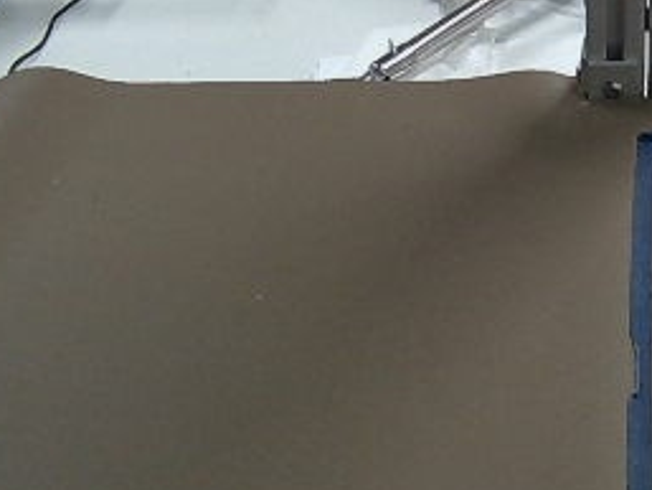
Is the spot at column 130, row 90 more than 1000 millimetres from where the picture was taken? no
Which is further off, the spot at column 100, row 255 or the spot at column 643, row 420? the spot at column 100, row 255
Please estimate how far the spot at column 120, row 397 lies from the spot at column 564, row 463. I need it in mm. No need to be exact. about 187 millimetres
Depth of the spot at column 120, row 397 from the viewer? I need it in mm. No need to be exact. about 498 millimetres
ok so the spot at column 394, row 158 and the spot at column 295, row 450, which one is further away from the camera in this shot the spot at column 394, row 158
